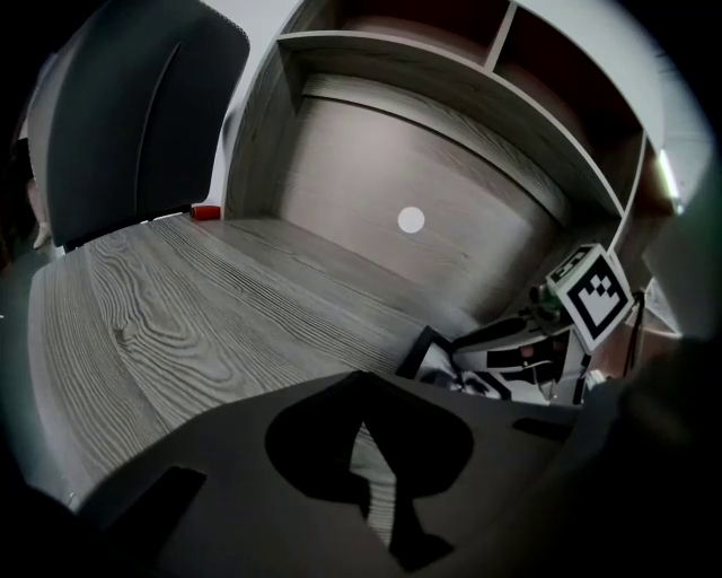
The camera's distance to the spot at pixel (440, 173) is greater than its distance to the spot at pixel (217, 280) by 0.104 m.
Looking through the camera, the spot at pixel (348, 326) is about 0.175 m away.
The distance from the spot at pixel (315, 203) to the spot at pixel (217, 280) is 0.258 m.
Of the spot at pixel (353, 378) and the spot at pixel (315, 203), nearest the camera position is the spot at pixel (353, 378).
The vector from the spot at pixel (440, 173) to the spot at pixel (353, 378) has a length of 0.338 m.
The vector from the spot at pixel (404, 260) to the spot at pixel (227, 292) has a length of 0.305 m.
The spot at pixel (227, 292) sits 0.143 m from the camera.
